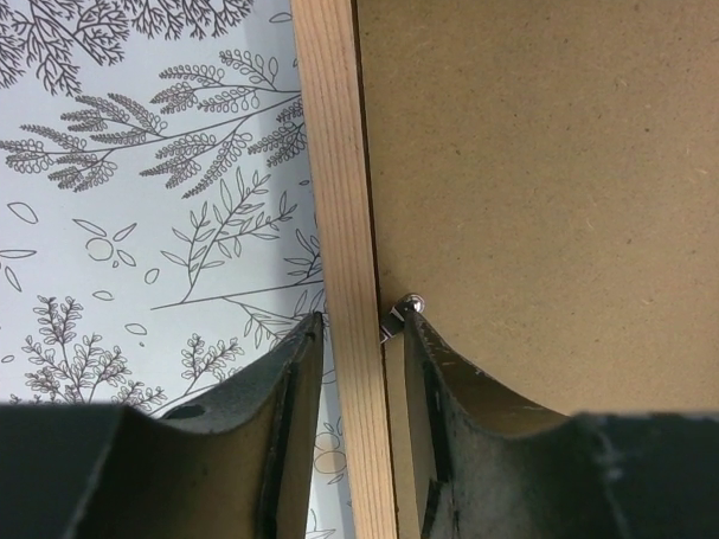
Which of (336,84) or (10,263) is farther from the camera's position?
(10,263)

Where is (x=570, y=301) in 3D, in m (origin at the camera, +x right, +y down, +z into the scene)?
(0.072, 0.011, 0.156)

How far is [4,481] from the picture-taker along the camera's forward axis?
0.101 ft

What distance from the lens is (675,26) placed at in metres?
0.128

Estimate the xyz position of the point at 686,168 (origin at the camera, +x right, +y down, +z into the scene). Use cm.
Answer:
(10.2, -3.2, 14.1)

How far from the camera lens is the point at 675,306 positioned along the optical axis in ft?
0.517

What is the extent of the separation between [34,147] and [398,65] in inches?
4.33

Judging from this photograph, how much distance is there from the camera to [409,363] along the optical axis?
13.4 cm

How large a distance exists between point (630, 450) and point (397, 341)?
12.9 centimetres

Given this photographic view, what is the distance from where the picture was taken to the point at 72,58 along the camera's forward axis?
0.131 meters

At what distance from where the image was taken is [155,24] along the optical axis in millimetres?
129

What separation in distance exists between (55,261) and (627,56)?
0.186 meters

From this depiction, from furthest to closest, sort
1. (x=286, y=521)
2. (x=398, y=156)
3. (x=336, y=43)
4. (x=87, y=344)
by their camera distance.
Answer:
(x=87, y=344) > (x=398, y=156) > (x=336, y=43) > (x=286, y=521)

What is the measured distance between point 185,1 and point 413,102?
69 mm

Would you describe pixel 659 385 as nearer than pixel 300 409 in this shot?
No

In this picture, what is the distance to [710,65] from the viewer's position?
132 mm

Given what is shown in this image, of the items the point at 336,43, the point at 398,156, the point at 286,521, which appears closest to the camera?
the point at 286,521

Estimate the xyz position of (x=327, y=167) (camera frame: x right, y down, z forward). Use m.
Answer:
(-0.009, -0.028, 0.126)

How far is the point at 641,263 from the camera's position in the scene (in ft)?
0.498

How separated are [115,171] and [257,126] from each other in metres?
0.046

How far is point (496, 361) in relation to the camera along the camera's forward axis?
0.164 meters

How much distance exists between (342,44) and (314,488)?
16.0 centimetres

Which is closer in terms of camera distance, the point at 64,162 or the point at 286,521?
the point at 286,521
